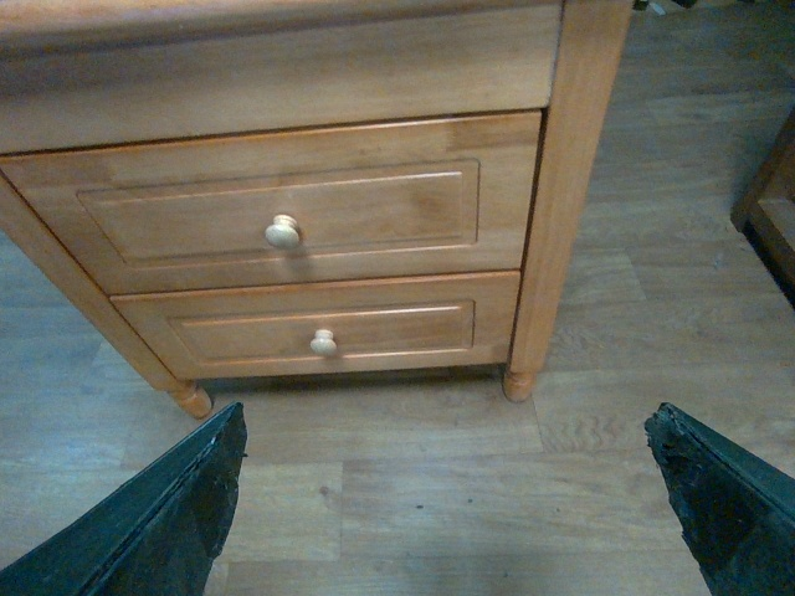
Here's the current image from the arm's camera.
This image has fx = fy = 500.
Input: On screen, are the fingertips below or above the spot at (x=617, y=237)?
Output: Below.
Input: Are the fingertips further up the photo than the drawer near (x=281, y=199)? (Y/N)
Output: N.
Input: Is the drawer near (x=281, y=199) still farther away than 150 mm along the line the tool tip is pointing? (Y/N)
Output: Y.
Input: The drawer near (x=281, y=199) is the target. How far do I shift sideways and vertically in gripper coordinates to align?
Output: Left: 9.4 cm / down: 4.4 cm.
